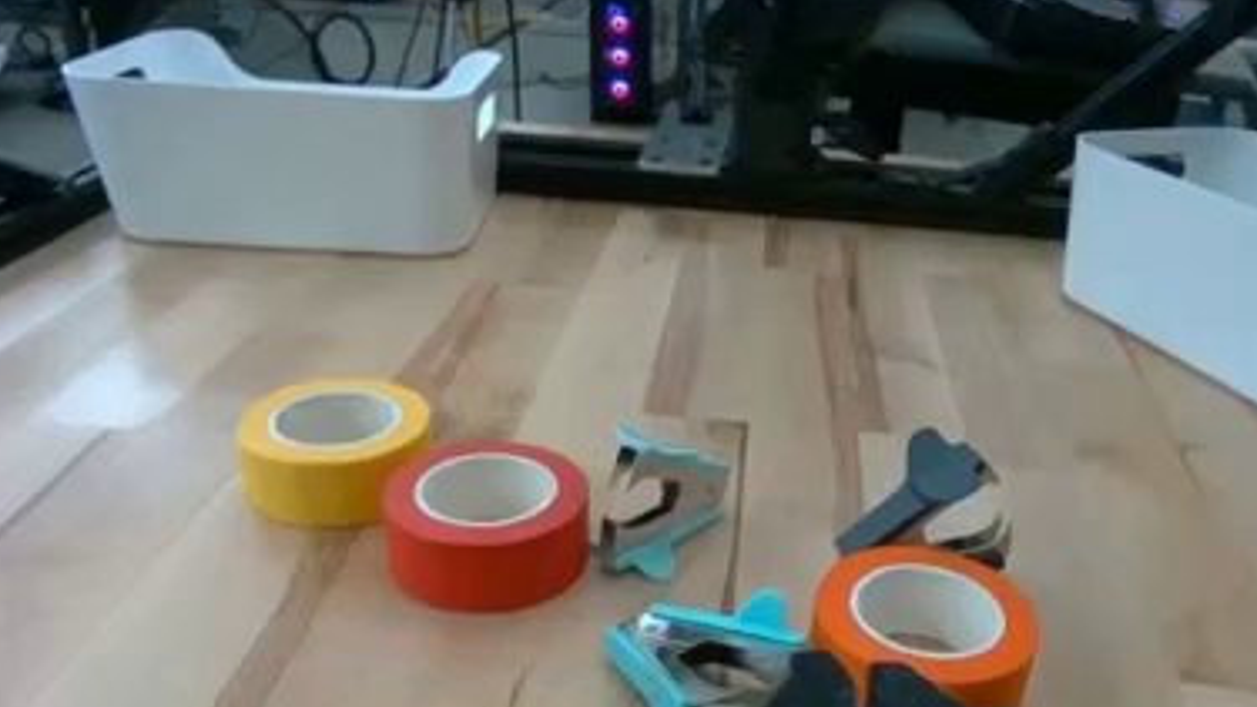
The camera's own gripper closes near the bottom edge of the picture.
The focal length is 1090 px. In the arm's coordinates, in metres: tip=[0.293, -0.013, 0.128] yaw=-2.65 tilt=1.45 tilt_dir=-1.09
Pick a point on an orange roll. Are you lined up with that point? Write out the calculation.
Orange roll: pixel (926, 611)
Going straight down, the gripper lands: below the picture
Gap right in the picture: about 0.041 m
Gap up in the picture: about 0.156 m
Picture right, in the arm's axes = (cos(yaw), sin(yaw)) = (cos(-2.65), sin(-2.65)) = (-0.882, -0.472)
Picture up, in the arm's axes = (-sin(yaw), cos(yaw)) = (0.472, -0.882)
Move = gap right * picture right + gap up * picture up = 0.041 * (-0.882, -0.472) + 0.156 * (0.472, -0.882) = (0.037, -0.157) m
Target = tip + move = (0.293, -0.013) + (0.037, -0.157) = (0.330, -0.170) m
Distance to move = sqrt(0.037^2 + (-0.157)^2) = 0.161 m
Lined up (within 0.02 m)? 0.161 >= 0.02, so no
